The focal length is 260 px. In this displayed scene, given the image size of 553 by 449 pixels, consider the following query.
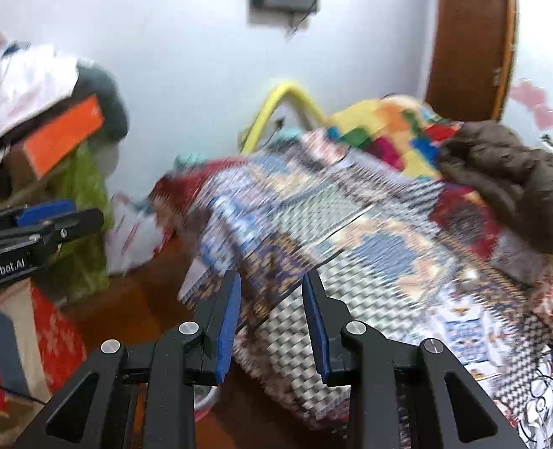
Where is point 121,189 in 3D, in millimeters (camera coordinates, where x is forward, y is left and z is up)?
(1108, 762, 168)

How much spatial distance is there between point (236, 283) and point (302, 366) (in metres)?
0.35

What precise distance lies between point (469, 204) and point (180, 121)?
121.1cm

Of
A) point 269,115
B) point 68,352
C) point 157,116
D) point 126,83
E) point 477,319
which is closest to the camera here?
point 477,319

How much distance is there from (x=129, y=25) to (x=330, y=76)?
1275 millimetres

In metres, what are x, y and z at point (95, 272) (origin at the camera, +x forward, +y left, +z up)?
(0.825, 0.705, -0.196)

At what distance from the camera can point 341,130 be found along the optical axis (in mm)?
867

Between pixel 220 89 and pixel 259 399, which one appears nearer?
pixel 259 399

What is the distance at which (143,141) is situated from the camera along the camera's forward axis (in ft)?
3.48

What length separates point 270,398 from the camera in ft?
2.13

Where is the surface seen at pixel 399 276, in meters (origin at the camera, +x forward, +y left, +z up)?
(0.430, -0.224, -0.097)

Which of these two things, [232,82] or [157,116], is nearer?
[157,116]

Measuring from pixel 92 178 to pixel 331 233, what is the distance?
0.66 meters

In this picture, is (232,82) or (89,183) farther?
(232,82)

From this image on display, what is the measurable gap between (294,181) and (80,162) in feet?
1.91

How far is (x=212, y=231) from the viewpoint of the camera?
1.614 feet

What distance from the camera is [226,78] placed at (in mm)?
1131

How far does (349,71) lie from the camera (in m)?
1.59

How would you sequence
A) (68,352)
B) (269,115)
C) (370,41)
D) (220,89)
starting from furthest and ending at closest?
(370,41), (269,115), (220,89), (68,352)

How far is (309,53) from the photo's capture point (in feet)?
4.31

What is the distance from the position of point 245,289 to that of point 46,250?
0.41 metres

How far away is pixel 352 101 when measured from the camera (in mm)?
1792

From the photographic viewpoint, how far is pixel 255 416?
0.60 m
